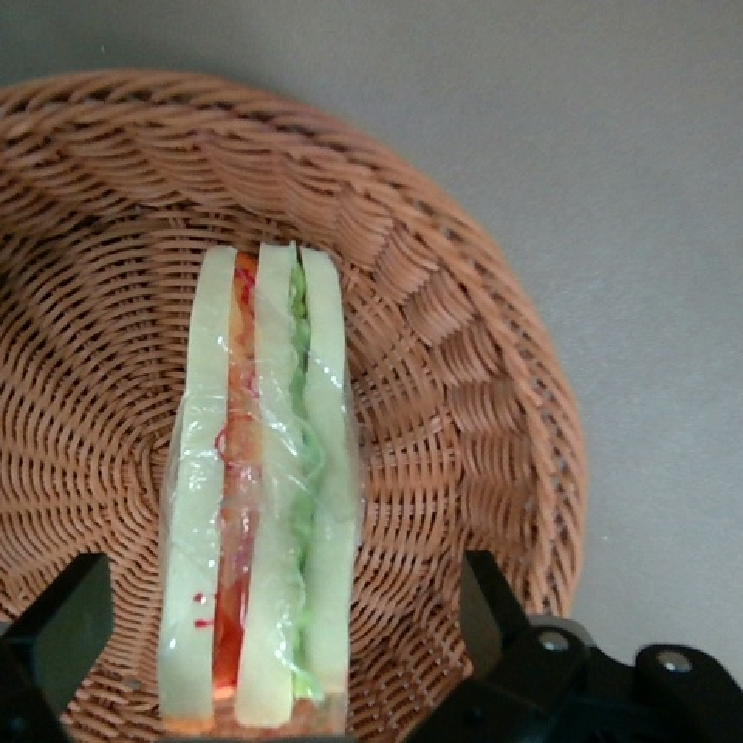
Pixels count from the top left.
<question>Gripper needs to face the sandwich. What's the shift across and up/down in mm? Roughly is fine. Number only. Use signs: + is right and down.</question>
<answer>[-14, -25]</answer>
<question>need to line up on the round reddish-brown wicker basket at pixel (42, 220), how much each way
(in mm) Roughly is fine. Number only. Use signs: + is right and down.</question>
<answer>[-106, -100]</answer>
<question>If the hand keeps moving straight where it points, how far until the fingertips are level with the round reddish-brown wicker basket in mm? Roughly is fine. Number only.</question>
<answer>77</answer>
